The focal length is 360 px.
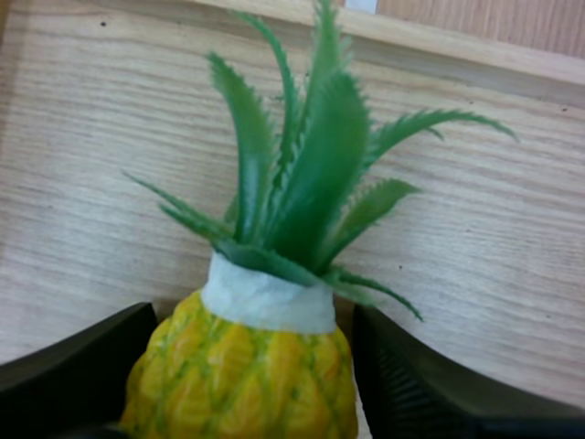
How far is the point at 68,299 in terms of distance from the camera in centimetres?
12.4

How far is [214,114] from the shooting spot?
0.412 feet

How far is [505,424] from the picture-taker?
0.049m

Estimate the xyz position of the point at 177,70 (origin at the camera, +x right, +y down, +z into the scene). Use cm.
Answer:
(-4.2, -5.4, 12.5)

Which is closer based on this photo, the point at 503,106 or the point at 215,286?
the point at 215,286

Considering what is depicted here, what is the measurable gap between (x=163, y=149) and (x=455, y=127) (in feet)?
0.343

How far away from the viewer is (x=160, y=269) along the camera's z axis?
4.89 inches

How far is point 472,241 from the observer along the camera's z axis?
0.126 meters

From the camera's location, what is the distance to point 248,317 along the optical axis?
79 mm

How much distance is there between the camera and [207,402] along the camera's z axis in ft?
0.224

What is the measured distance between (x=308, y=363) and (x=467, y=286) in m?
0.077

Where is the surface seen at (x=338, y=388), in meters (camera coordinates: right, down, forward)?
(0.010, 0.038, 0.080)

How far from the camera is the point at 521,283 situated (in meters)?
0.126

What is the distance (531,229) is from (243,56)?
4.74 inches

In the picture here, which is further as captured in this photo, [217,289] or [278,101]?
[278,101]

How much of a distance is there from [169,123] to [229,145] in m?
0.023

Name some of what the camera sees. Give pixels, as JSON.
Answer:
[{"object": "green leaf crown", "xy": [303, 183]}]

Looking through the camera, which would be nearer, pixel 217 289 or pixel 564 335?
pixel 217 289
